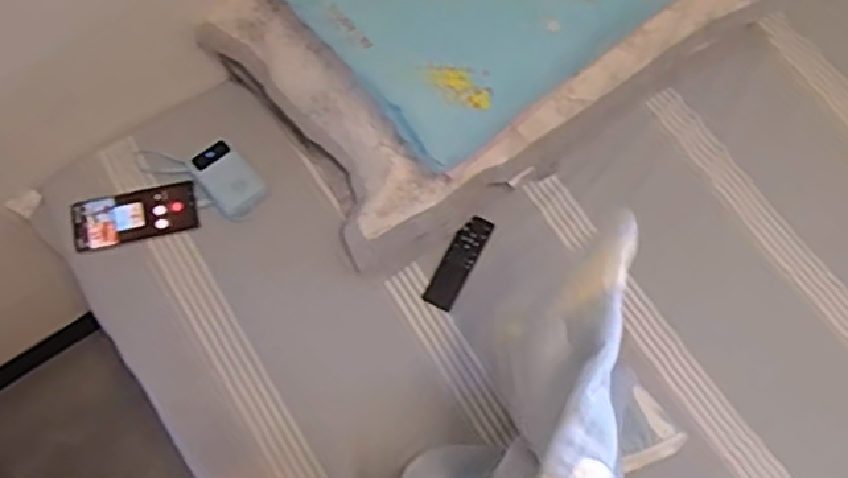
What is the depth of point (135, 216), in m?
1.039
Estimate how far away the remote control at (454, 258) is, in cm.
104.8
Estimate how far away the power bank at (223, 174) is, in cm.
105.9
